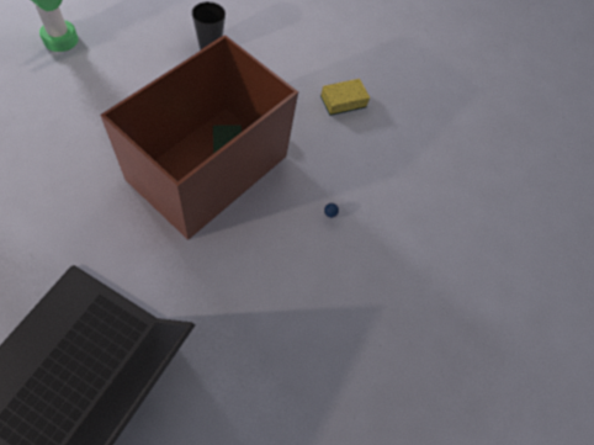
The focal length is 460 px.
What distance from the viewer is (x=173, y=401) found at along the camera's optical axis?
815 millimetres

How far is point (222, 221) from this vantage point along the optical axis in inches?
38.47

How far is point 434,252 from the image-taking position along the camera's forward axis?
1009mm

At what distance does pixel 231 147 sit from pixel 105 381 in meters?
0.459

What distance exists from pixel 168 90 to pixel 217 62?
13.0 cm

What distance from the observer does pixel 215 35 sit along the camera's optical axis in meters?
1.112

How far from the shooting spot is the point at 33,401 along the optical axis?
2.544 feet

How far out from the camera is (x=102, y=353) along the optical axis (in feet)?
2.699

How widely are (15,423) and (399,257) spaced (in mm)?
761

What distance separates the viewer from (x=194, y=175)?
77.3 centimetres

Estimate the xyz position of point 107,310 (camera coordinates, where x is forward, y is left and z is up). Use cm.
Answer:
(85.5, 35.0, -16.0)

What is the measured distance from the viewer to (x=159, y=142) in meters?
0.984

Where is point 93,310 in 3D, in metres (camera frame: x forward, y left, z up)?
(0.852, 0.376, -0.160)

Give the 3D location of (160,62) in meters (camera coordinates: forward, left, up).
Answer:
(1.147, 0.343, 0.404)

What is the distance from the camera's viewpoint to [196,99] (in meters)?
0.982
